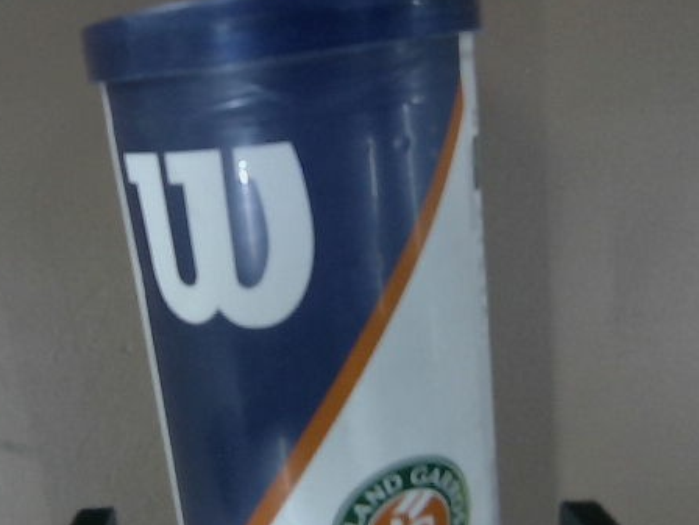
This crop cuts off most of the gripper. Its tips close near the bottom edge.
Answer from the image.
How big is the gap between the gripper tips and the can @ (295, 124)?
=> 92 millimetres.
